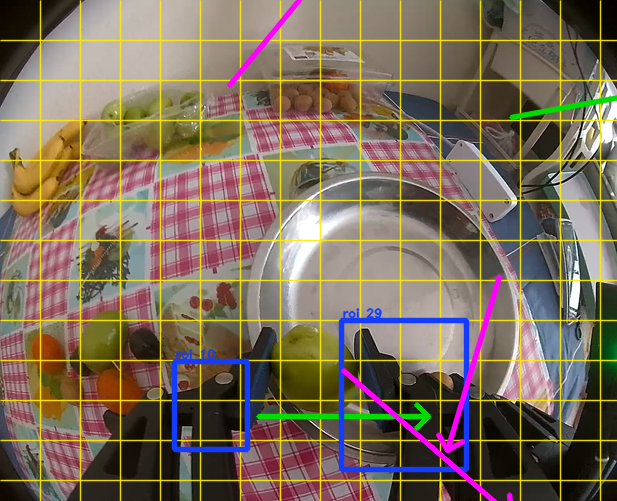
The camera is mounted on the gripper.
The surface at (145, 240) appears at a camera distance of 0.184 metres.
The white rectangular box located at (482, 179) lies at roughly 0.238 metres from the camera.
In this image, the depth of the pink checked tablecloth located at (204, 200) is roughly 0.207 metres.
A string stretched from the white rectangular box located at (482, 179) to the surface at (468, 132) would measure 0.231 metres.
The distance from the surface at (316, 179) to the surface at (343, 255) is 0.089 metres.
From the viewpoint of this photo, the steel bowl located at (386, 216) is 0.216 metres away.
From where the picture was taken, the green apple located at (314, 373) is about 0.093 metres away.
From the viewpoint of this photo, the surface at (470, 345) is 0.177 metres away.
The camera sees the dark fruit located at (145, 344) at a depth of 0.133 metres.
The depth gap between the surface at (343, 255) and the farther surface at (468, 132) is 0.157 metres.
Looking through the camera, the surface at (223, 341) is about 0.161 metres away.
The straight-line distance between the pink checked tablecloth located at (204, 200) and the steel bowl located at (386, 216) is 0.176 metres.
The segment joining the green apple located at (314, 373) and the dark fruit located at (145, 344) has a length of 0.126 metres.
